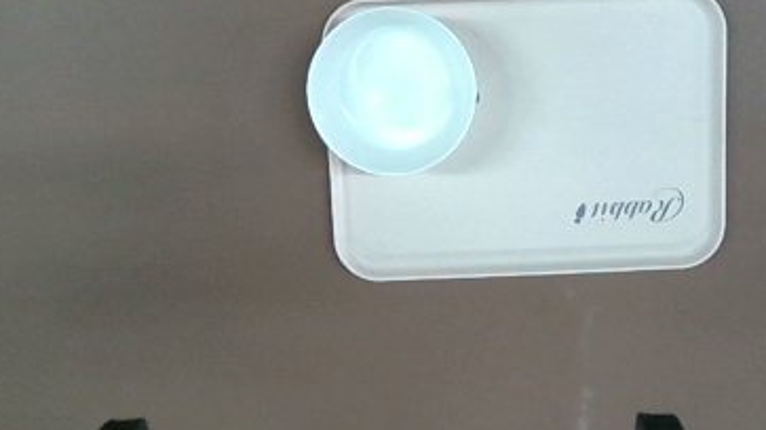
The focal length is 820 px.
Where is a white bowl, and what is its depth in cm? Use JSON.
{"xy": [391, 87], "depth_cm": 61.1}
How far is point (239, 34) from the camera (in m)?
0.622
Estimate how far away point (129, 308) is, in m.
0.652
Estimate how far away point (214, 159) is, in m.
0.635
